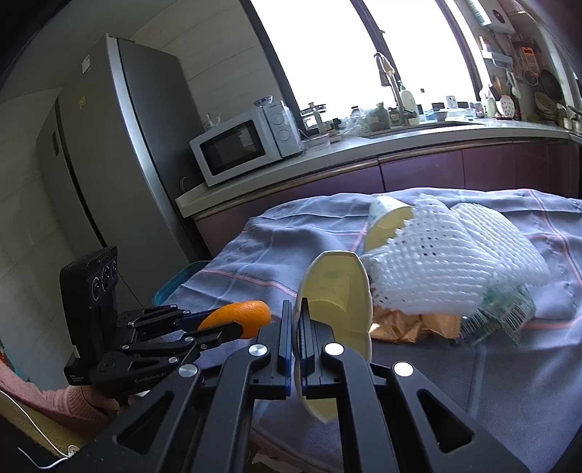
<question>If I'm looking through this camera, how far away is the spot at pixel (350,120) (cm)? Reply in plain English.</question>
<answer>Looking through the camera, the spot at pixel (350,120) is about 104.5 cm away.</answer>
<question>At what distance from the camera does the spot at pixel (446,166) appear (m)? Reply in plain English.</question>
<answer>From the lens, the spot at pixel (446,166) is about 0.609 m away.</answer>
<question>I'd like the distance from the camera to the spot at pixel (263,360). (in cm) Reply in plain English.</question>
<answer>The spot at pixel (263,360) lies at roughly 7.6 cm from the camera.</answer>
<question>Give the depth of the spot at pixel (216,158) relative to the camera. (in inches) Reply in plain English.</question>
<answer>The distance between the lens and the spot at pixel (216,158) is 35.2 in.</answer>
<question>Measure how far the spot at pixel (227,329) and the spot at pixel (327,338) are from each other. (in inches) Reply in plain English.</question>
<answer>The distance of the spot at pixel (227,329) from the spot at pixel (327,338) is about 4.5 in.</answer>
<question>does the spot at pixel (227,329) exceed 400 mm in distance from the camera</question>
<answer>no</answer>
